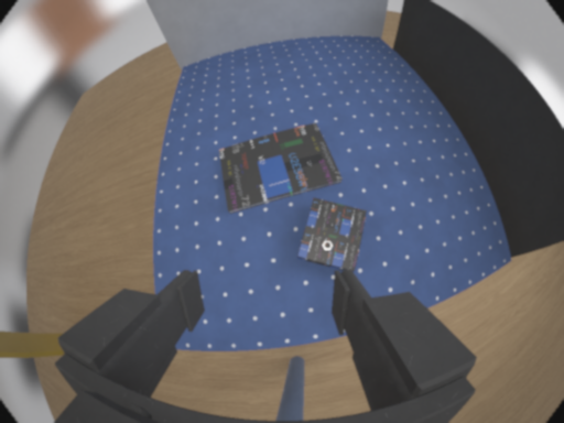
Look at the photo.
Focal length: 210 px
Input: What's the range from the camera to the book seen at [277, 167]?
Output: Somewhere near 372mm.
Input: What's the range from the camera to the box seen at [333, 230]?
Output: Somewhere near 303mm.
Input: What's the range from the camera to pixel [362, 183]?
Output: Somewhere near 357mm.
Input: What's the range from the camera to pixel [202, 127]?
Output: Somewhere near 448mm.
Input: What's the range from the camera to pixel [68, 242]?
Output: Somewhere near 1489mm.
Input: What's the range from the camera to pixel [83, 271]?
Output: Somewhere near 1353mm.
